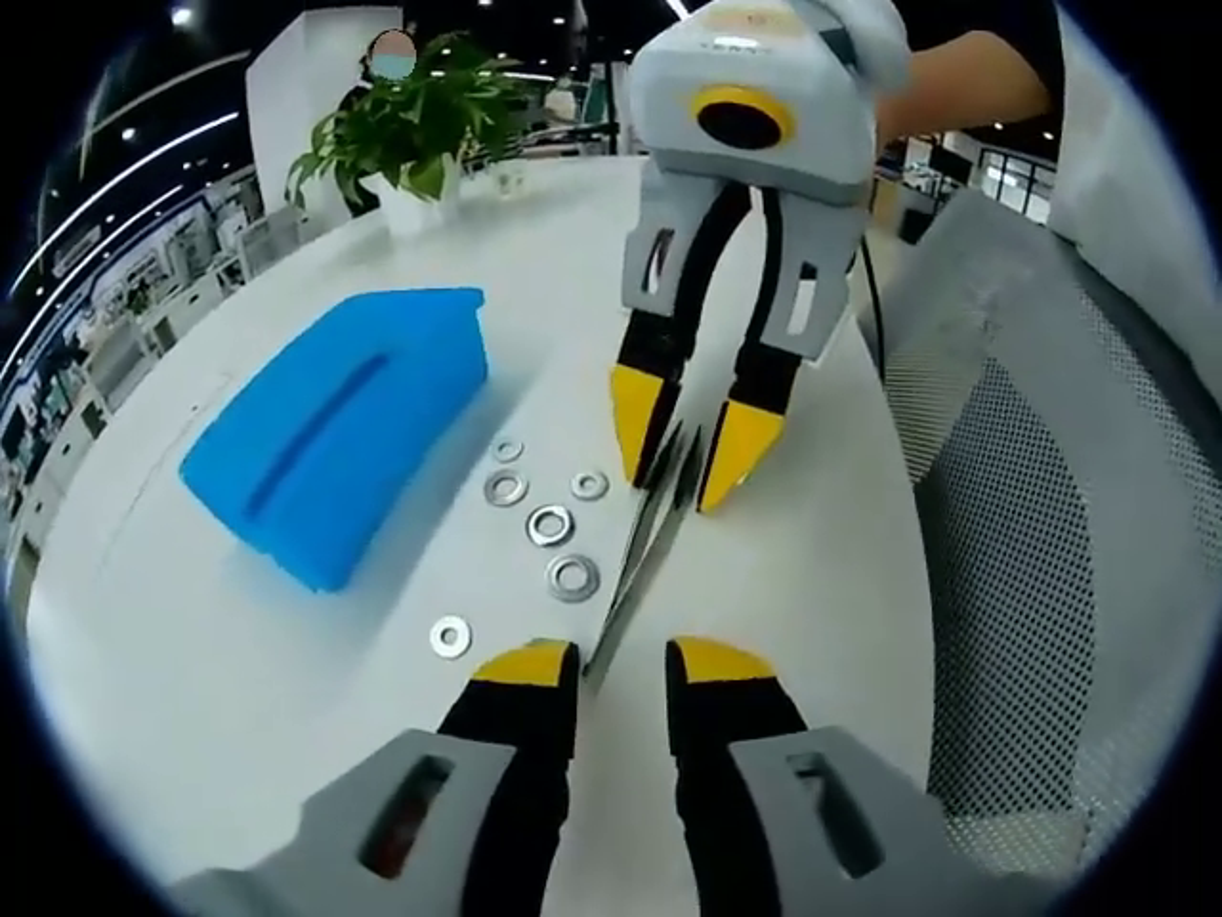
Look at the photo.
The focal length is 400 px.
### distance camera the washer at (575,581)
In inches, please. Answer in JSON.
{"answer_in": 5.5}

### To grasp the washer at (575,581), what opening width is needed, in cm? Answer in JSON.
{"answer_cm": 1.9}

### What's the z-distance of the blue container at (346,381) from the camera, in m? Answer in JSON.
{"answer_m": 0.223}

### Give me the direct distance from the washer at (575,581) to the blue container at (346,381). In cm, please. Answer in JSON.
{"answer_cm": 21.1}

